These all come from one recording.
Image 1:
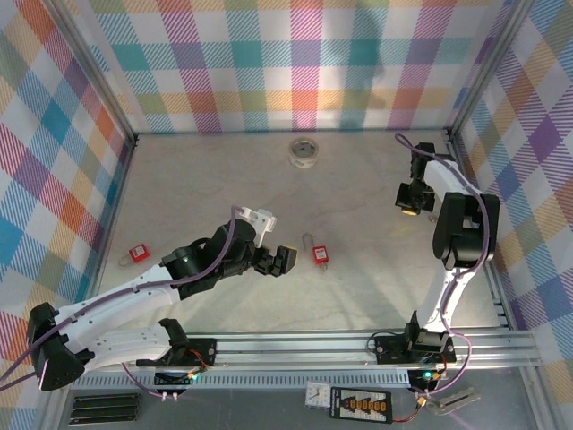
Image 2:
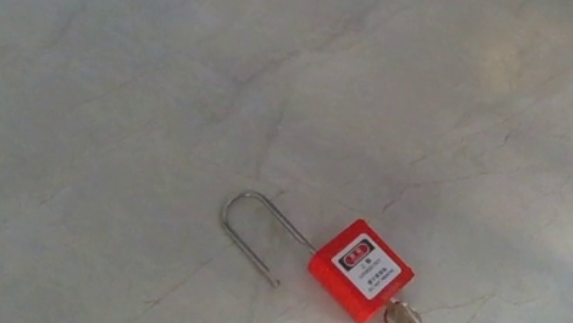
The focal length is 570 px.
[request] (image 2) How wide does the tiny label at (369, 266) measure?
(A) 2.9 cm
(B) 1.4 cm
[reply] A
